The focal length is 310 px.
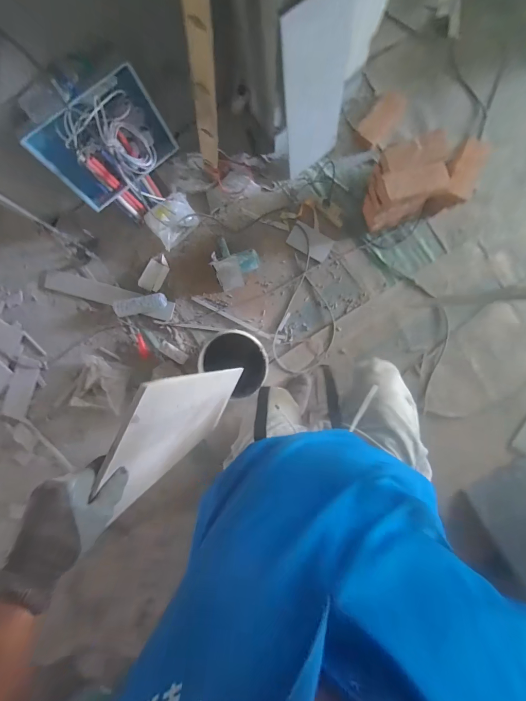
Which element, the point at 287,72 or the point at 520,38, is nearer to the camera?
the point at 287,72

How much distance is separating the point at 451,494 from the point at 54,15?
2.148m

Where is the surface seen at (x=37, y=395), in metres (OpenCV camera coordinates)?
(-1.005, 0.201, 1.370)

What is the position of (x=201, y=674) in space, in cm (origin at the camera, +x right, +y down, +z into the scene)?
(-3.7, 19.4, 18.4)

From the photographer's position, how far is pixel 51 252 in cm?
132.3

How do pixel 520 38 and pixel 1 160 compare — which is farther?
pixel 520 38

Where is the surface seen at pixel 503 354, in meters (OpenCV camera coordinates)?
(1.021, 0.019, 1.308)

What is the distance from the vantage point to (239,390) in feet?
3.676

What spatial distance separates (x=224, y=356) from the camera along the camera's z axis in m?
1.099

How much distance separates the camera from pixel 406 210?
49.12 inches

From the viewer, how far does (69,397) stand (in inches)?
53.79

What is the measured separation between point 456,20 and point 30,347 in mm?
2204

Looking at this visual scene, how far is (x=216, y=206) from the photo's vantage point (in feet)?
4.385

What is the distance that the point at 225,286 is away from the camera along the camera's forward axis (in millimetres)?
1302

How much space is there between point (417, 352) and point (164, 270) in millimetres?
1145

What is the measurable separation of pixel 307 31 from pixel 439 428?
1.456 meters

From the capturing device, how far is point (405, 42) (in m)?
1.277

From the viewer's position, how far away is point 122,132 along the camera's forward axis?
39.52 inches

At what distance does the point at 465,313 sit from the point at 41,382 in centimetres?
185.1

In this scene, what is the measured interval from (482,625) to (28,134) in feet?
4.377

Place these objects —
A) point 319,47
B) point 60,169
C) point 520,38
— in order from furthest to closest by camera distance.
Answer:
point 520,38
point 60,169
point 319,47

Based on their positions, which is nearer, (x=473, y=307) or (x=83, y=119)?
(x=83, y=119)

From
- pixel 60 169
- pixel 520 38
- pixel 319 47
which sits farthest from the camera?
pixel 520 38
